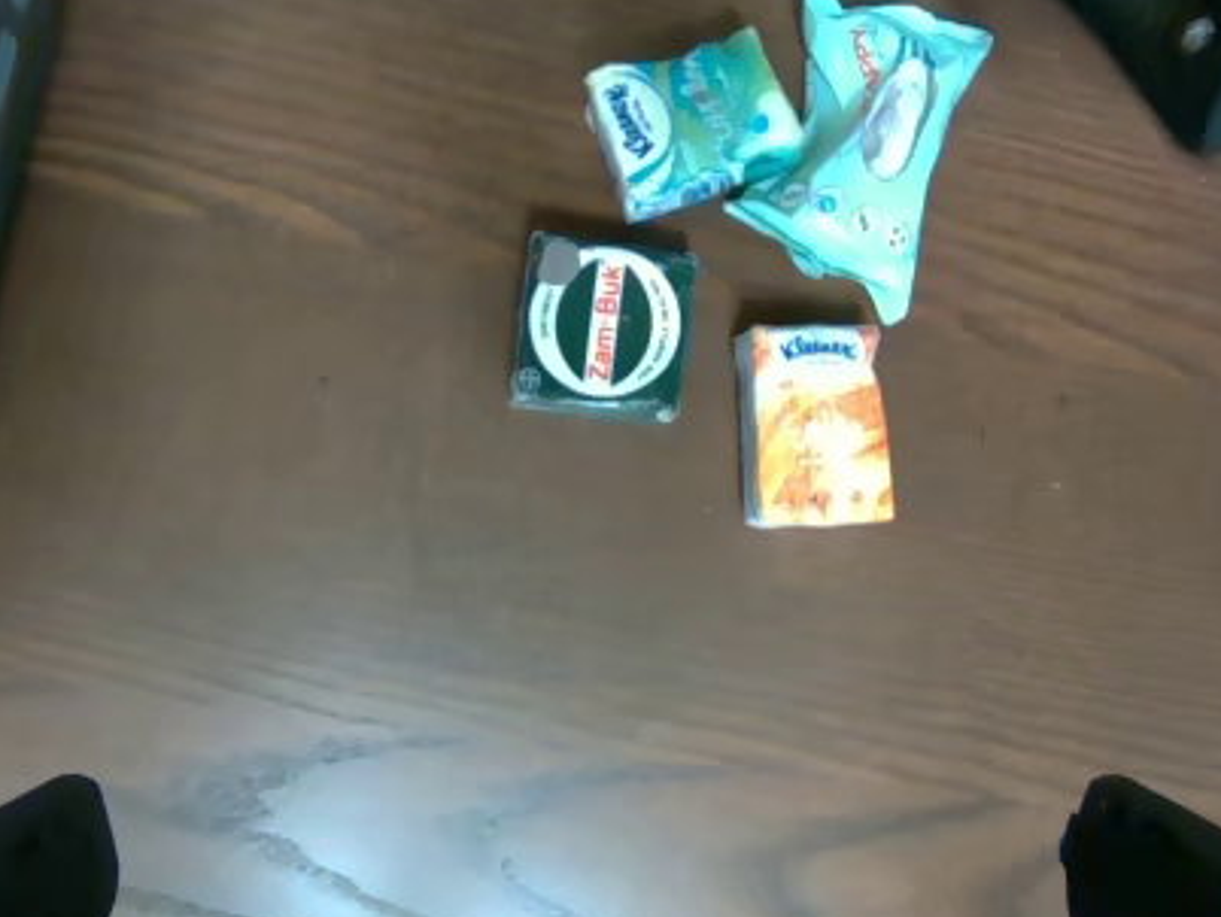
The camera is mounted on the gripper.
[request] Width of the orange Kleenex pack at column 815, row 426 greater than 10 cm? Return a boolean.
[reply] false
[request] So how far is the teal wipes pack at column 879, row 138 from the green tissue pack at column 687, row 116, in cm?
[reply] 7.2 cm
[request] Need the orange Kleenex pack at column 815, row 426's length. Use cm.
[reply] 7.4 cm
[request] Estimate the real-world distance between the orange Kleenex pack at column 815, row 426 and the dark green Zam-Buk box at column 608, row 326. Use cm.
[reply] 8.3 cm
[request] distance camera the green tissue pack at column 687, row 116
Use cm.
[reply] 35.7 cm
